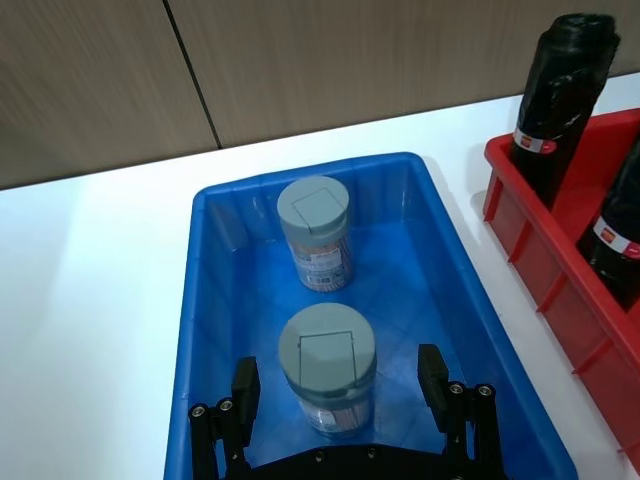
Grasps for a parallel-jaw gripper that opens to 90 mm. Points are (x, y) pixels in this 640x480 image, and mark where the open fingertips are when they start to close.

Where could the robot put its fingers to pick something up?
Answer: [[269, 386], [393, 352]]

